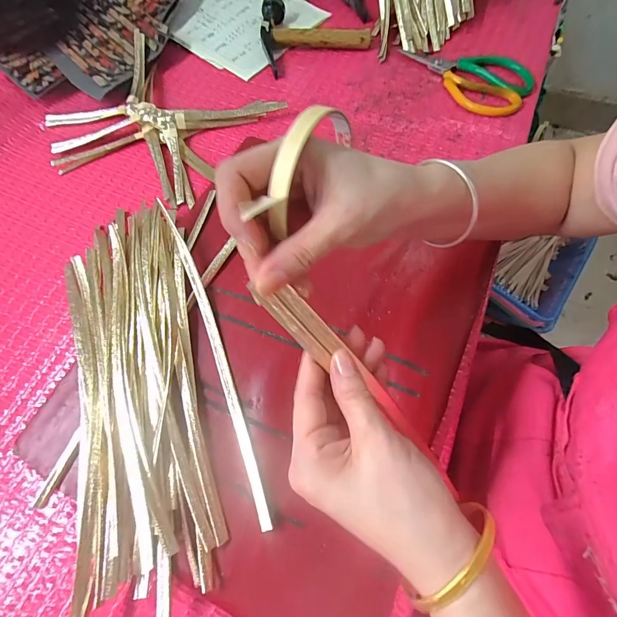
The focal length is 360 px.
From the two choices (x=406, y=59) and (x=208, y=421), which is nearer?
(x=208, y=421)

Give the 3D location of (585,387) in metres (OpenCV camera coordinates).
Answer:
(0.180, 0.051, 0.231)

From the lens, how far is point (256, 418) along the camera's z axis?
295 millimetres

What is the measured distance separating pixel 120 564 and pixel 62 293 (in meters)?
0.266

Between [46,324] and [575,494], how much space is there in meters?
0.469

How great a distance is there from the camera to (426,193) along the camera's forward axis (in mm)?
192

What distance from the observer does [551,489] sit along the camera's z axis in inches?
11.65

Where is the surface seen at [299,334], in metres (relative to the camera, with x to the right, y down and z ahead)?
(-0.005, 0.014, 0.192)

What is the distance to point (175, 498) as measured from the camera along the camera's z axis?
26.4 centimetres

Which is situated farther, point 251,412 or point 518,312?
point 518,312

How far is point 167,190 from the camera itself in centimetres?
41.8

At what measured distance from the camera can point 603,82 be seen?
1312 mm

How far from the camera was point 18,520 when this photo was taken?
0.956 feet

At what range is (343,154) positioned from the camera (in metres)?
0.172

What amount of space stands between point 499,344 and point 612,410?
283 mm

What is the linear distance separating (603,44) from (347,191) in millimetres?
1674

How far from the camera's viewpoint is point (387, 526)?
14.9cm

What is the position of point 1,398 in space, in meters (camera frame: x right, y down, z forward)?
(-0.287, 0.084, 0.332)

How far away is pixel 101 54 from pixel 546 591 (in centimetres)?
78.1

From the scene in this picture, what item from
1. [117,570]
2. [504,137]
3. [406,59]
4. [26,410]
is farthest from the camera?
[406,59]

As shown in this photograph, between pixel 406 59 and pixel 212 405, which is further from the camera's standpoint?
pixel 406 59

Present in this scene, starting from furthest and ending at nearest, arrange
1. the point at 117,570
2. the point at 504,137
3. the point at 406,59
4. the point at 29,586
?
1. the point at 406,59
2. the point at 504,137
3. the point at 29,586
4. the point at 117,570

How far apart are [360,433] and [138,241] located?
0.302m
